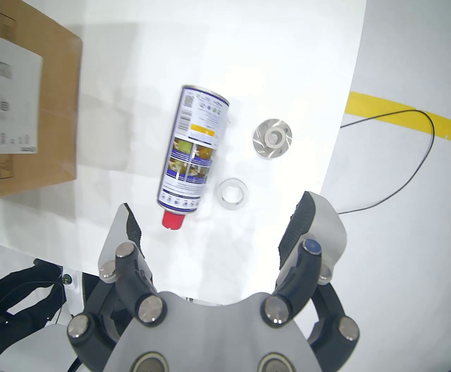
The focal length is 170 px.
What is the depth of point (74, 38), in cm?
23.6
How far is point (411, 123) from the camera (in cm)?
72.6
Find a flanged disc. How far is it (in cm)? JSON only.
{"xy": [272, 138], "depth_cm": 27.0}
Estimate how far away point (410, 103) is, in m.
0.715
